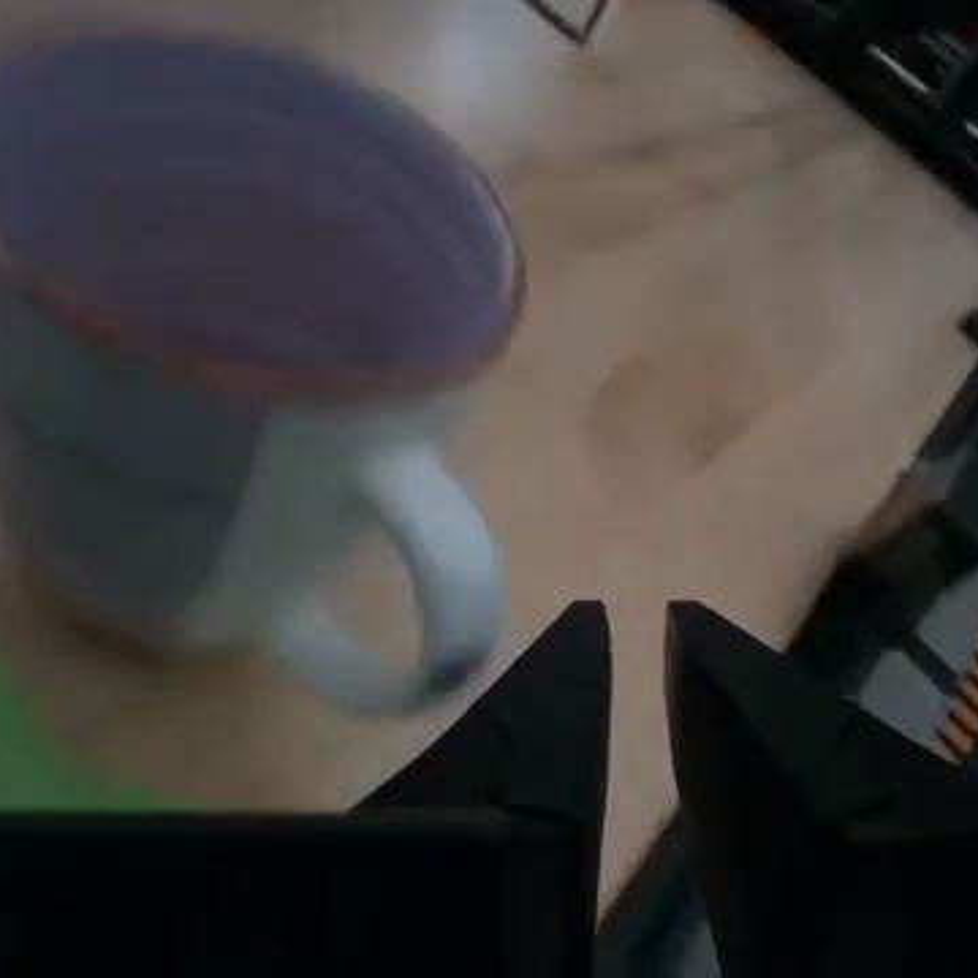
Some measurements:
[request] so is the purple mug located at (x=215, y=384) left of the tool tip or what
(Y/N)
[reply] Y
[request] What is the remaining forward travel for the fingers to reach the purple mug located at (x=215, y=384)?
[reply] Roughly 1.4 centimetres ahead of the tips.
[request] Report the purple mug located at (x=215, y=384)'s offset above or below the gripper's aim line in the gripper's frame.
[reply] Move 3.0 centimetres up.
